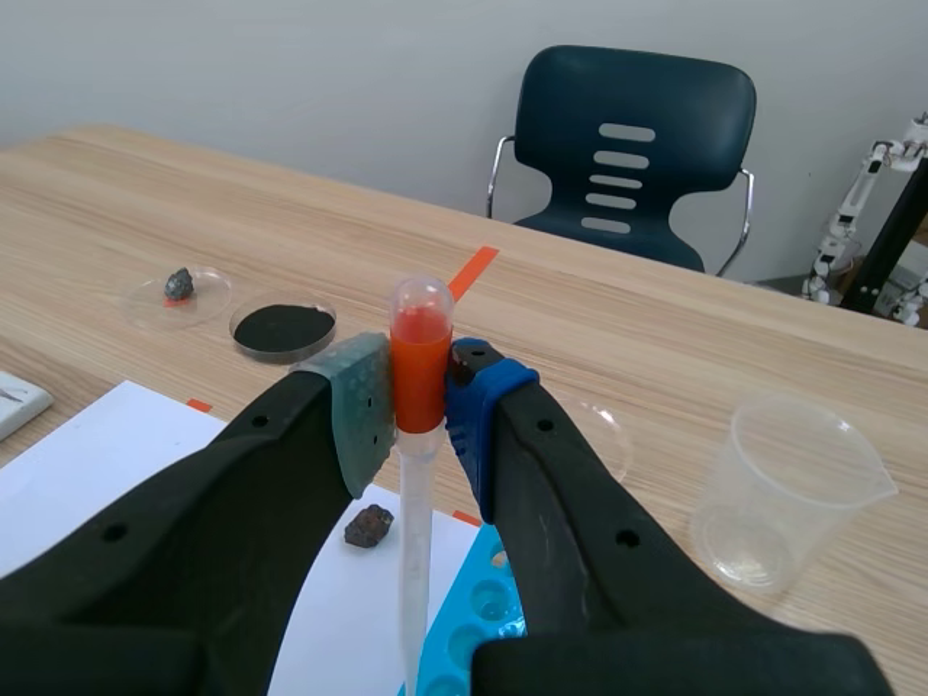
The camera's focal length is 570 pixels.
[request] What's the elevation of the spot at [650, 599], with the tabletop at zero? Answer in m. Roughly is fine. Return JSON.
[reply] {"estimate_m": 0.26}
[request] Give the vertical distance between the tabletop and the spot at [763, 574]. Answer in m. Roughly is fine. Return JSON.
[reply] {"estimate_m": 0.02}
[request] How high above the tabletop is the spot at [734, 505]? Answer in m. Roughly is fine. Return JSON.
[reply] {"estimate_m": 0.05}
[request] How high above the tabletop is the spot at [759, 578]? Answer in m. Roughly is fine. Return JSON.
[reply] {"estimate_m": 0.02}
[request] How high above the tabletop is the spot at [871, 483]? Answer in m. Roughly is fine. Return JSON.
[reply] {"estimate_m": 0.09}
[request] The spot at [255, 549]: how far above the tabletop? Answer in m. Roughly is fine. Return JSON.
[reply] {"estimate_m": 0.24}
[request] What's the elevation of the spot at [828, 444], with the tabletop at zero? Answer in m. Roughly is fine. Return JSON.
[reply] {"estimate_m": 0.08}
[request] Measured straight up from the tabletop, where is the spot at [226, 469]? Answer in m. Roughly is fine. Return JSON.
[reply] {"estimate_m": 0.26}
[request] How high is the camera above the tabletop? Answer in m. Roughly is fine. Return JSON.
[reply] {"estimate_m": 0.31}
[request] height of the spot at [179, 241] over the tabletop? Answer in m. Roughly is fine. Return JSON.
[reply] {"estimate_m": 0.00}
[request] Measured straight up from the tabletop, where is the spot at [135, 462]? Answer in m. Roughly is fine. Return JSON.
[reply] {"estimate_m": 0.00}
